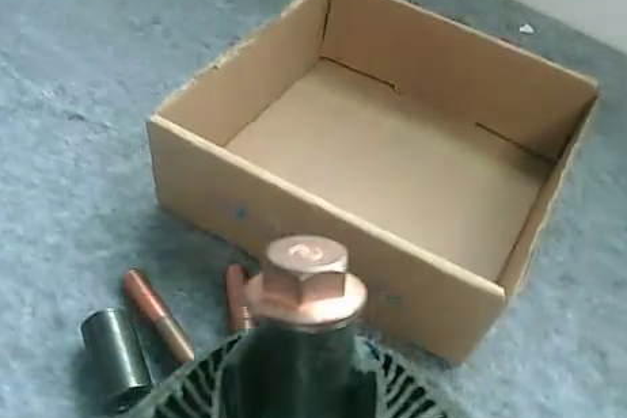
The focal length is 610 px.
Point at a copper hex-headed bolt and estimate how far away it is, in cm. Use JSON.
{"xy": [304, 288], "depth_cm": 10.2}
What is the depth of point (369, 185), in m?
0.305
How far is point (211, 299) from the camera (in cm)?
25.1
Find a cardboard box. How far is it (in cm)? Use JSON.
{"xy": [371, 122], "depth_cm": 33.5}
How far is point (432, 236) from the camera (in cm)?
28.9
